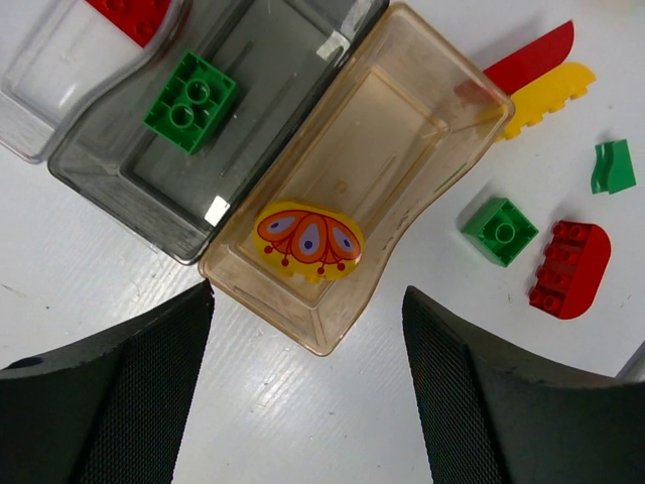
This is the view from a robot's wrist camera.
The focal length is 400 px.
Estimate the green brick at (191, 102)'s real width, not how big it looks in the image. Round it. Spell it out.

three centimetres

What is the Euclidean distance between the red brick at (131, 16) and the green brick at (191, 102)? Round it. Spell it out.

five centimetres

